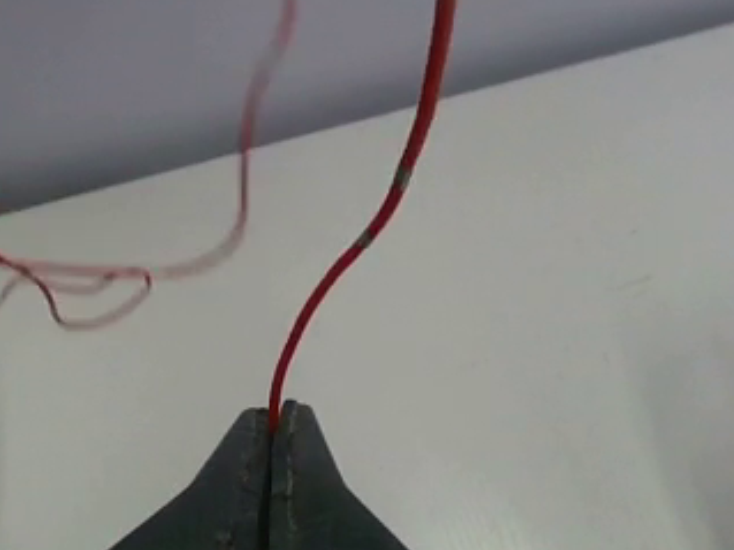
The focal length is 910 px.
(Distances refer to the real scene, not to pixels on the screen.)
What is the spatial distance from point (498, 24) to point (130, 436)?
350 millimetres

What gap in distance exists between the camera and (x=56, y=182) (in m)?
0.628

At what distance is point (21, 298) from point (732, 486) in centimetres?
41.7

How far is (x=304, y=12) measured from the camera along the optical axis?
1.863 ft

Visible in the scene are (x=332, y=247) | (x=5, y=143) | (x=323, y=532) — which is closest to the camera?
(x=323, y=532)

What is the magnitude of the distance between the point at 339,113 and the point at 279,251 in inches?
5.08

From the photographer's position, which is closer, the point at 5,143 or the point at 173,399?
the point at 173,399

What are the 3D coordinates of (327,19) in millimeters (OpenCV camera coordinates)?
(-25, -160, 576)

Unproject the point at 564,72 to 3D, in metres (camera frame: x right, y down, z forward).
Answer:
(0.131, -0.135, 0.621)

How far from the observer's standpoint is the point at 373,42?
0.595m

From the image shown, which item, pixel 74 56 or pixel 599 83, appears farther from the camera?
pixel 599 83

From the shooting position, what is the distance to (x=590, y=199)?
549mm

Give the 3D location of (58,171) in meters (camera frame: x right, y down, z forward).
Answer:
(-0.214, -0.072, 0.620)

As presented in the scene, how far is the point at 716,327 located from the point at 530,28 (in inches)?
9.51

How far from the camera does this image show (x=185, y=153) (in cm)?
63.2

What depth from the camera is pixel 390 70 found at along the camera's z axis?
0.615 metres

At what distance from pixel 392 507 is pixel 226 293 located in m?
0.171

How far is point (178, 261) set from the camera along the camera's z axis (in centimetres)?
56.1

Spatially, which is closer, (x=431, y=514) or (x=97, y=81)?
(x=431, y=514)

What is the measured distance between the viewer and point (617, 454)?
44.6 cm

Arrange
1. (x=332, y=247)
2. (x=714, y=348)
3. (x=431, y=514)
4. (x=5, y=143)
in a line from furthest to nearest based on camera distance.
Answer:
(x=5, y=143) > (x=332, y=247) > (x=714, y=348) > (x=431, y=514)

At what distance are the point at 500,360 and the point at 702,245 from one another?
0.441 ft

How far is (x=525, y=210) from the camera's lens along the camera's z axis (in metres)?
0.550
